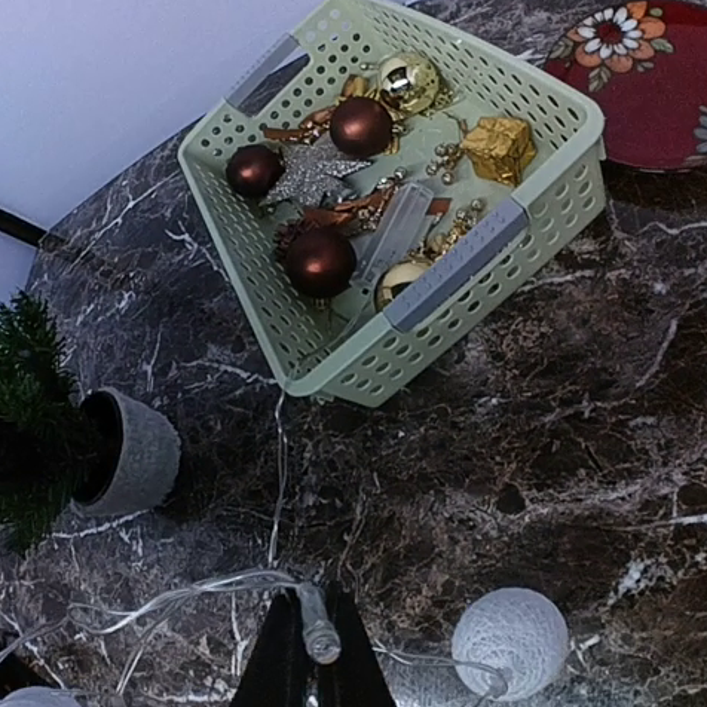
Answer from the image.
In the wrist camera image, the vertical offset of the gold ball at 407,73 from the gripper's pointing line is 13.2 cm up.
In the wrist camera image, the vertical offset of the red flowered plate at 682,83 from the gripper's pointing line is 14.4 cm up.
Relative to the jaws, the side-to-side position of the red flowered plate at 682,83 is 23.5 cm to the right.
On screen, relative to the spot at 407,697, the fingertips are higher.
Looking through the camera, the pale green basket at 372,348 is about 23.4 cm away.
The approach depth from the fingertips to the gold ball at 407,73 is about 32.3 cm.
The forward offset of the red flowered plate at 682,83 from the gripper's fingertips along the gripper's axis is 22.1 cm.
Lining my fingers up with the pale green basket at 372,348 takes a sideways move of 2.7 cm to the right.
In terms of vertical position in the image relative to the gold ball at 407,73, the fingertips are further down.
